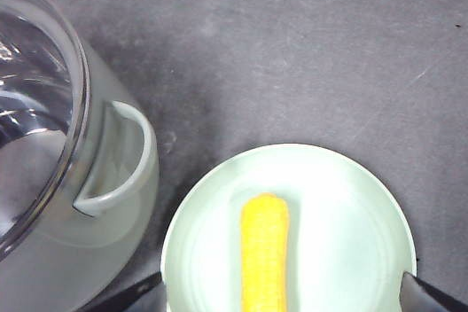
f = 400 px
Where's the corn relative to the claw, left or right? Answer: left
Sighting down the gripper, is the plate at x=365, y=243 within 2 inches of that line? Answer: no
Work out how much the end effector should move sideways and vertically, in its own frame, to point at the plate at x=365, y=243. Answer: right 2.8 inches, down 3.2 inches
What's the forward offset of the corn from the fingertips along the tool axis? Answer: approx. 5.6 inches
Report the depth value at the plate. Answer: approx. 13.3 inches
